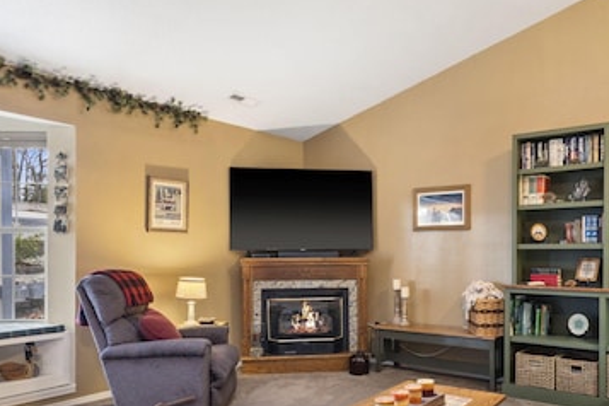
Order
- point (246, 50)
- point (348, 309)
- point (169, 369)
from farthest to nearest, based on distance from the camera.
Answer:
point (348, 309)
point (246, 50)
point (169, 369)

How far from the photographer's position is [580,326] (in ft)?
12.7

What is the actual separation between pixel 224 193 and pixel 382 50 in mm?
2113

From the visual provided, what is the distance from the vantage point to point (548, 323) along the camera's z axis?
4073mm

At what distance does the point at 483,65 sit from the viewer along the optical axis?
483cm

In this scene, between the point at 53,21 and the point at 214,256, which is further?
the point at 214,256

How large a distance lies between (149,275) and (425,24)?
3223 millimetres

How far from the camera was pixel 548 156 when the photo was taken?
13.5ft

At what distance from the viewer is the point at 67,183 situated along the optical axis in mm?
4408

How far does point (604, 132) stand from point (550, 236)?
38.6 inches

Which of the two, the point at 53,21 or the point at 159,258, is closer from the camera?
the point at 53,21

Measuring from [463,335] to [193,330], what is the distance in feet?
7.59

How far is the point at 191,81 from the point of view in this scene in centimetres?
464

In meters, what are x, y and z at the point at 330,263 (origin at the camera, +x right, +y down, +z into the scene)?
(0.28, 0.63, 5.20)

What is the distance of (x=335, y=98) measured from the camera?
526 cm

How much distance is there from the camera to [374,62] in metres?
4.76

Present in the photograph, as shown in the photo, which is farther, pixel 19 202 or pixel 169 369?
pixel 19 202

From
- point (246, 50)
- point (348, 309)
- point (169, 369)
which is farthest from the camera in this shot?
point (348, 309)

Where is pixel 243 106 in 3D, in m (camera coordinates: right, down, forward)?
(-0.56, -0.90, 5.17)

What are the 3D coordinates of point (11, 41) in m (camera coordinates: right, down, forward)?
(-1.91, -1.04, 3.81)

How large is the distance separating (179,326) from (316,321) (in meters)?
1.35

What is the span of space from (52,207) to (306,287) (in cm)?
231

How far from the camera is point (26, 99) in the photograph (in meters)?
4.20
